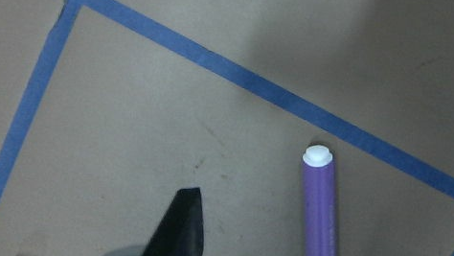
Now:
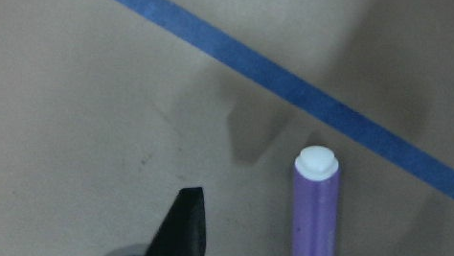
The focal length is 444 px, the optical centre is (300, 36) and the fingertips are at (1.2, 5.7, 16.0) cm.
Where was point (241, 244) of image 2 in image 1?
[268, 224]
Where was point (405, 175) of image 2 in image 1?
[381, 163]
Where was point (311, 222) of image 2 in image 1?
[317, 200]
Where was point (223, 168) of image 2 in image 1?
[253, 167]
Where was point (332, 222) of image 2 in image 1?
[332, 198]
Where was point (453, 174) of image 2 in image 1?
[413, 159]
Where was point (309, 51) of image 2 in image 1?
[307, 79]
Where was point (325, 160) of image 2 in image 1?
[323, 153]
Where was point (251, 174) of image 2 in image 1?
[272, 169]
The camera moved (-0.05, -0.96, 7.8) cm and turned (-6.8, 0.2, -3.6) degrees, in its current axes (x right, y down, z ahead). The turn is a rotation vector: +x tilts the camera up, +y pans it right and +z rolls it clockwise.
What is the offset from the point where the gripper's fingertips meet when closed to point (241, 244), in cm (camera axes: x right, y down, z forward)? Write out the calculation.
Same point in image 1: (268, 224)
Lens distortion: small
Without the rotation = (268, 224) rotated by (6.8, -0.2, 3.6) degrees = (258, 162)
Shift in y = 162 - 244 = -82 px
Pixels from centre = 162 - 36 = 126 px
Depth = (focal length · move down - pixels from centre · move ahead) / shift = (444 · (-0.96) - 126 · 7.8) / (-82) = (-426.24 - 982.8) / (-82) = -1409.04 / (-82) = 17.2 cm
Right of the camera = (x - centre x) · depth / focal length = (241 - 300) · 17.2 / 444 = -2.3 cm
Down from the camera = (y - centre y) · depth / focal length = (244 - 36) · 17.2 / 444 = 8.1 cm
From the fingertips = (right, down, depth) - fingertips = (-2.3, 8.1, 17.2) - (1.2, 5.7, 16.0) = (-3.5, 2.4, 1.2) cm
Would closing now pinch that exact spot? no
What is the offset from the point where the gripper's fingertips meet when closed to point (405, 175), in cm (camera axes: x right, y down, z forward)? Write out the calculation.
Same point in image 1: (381, 163)
Lens distortion: small
Without the rotation = (381, 163) rotated by (6.8, -0.2, 3.6) degrees = (371, 112)
Shift in y = 112 - 175 = -63 px
Pixels from centre = 112 - 36 = 76 px
Depth = (focal length · move down - pixels from centre · move ahead) / shift = (444 · (-0.96) - 76 · 7.8) / (-63) = (-426.24 - 592.8) / (-63) = -1019.04 / (-63) = 16.2 cm
Right of the camera = (x - centre x) · depth / focal length = (405 - 300) · 16.2 / 444 = 3.8 cm
Down from the camera = (y - centre y) · depth / focal length = (175 - 36) · 16.2 / 444 = 5.1 cm
From the fingertips = (right, down, depth) - fingertips = (3.8, 5.1, 16.2) - (1.2, 5.7, 16.0) = (2.6, -0.6, 0.2) cm
Would closing now pinch that exact spot? maybe
